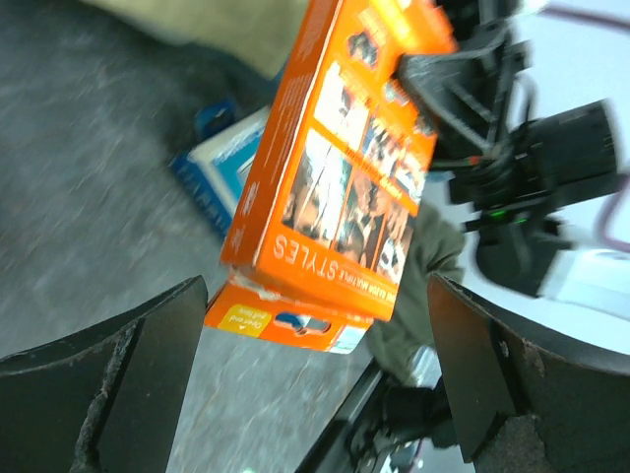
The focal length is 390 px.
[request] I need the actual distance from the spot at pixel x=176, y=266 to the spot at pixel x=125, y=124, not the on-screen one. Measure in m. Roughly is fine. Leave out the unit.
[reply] 0.12
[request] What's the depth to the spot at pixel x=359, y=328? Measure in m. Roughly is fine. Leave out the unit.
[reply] 0.20
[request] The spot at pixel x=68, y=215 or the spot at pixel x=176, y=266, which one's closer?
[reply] spot at pixel x=68, y=215
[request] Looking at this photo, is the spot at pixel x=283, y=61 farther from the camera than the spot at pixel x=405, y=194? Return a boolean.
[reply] true
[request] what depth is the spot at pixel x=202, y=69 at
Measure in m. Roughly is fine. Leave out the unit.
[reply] 0.38
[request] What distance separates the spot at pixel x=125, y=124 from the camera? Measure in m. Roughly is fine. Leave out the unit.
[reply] 0.30
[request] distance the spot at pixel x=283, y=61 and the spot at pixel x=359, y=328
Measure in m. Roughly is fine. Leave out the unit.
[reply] 0.24
